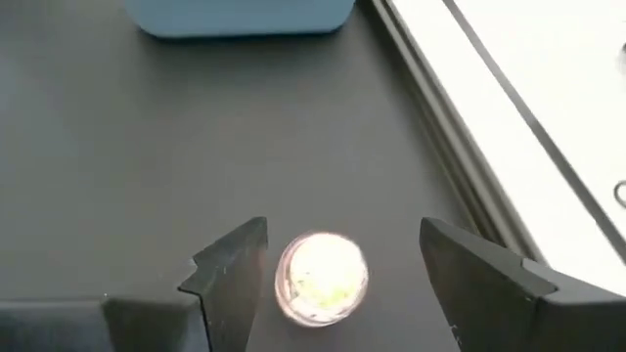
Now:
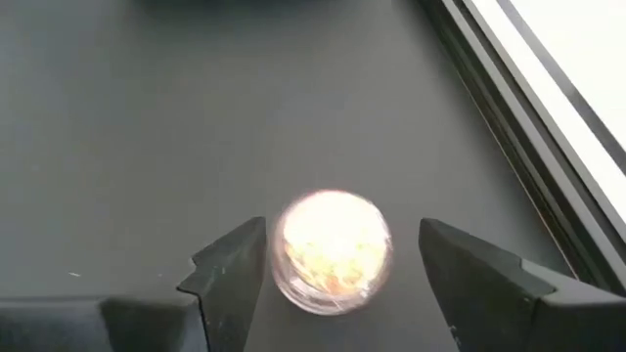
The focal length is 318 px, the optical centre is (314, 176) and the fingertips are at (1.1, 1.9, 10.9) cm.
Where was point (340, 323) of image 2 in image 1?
[329, 333]
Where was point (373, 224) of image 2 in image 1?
[354, 259]
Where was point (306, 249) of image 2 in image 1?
[304, 277]
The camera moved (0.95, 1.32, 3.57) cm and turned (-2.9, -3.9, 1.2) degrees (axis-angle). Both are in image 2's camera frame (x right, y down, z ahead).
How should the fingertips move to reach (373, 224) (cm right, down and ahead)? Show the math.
In image 1: (354, 259)
Lens distortion: small
Without the rotation = (354, 259) rotated by (2.9, 3.9, -1.2) degrees = (377, 242)
Disparity in y = 242 - 224 = 18 px
Pixels from centre = 242 - 176 = 66 px
Depth = (focal length * move down - pixels from centre * move ahead) / disparity = (318 * 1.32 - 66 * 3.57) / 18 = (419.76 - 235.62) / 18 = 184.14 / 18 = 10.2 cm
Right of the camera = (x - centre x) * depth / focal length = (373 - 314) * 10.2 / 318 = 1.9 cm
Down from the camera = (y - centre y) * depth / focal length = (224 - 176) * 10.2 / 318 = 1.5 cm
Offset = (right, down, depth) - fingertips = (1.9, 1.5, 10.2) - (1.1, 1.9, 10.9) = (0.8, -0.4, -0.7) cm
Is that point where the fingertips would close? yes
